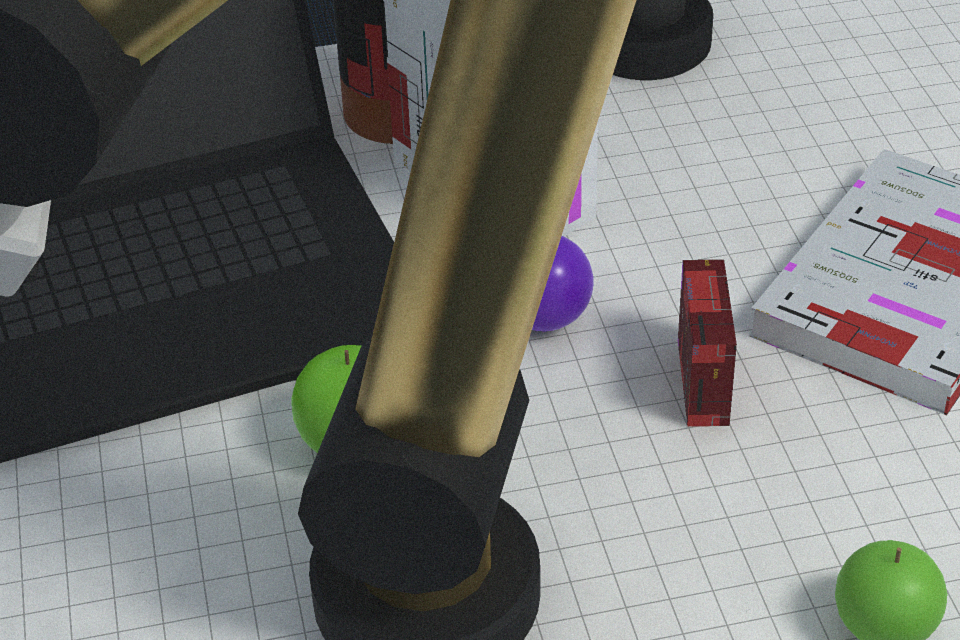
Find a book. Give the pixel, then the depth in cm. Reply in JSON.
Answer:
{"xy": [878, 285], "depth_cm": 124.3}

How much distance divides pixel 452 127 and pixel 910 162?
0.62 metres

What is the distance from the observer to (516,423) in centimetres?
101.3

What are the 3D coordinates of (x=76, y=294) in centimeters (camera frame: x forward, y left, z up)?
(127.6, 27.6, 1.7)

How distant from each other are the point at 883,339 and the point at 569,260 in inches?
8.21

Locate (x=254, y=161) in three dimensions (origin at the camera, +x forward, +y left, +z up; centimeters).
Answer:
(138.6, 16.7, 11.8)

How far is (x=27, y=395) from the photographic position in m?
1.21

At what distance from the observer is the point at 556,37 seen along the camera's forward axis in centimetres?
76.6

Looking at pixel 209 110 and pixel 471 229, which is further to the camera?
pixel 209 110

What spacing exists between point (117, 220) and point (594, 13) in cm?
65.3

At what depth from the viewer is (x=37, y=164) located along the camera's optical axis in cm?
74.1

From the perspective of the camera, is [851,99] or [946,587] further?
[851,99]

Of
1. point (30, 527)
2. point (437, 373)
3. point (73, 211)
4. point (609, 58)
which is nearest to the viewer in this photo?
point (609, 58)

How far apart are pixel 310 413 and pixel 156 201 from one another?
11.57 inches

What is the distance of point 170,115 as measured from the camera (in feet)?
4.48

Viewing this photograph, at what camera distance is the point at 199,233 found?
4.339 ft

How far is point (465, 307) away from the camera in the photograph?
0.88m

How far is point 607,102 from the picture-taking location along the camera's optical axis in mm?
1451
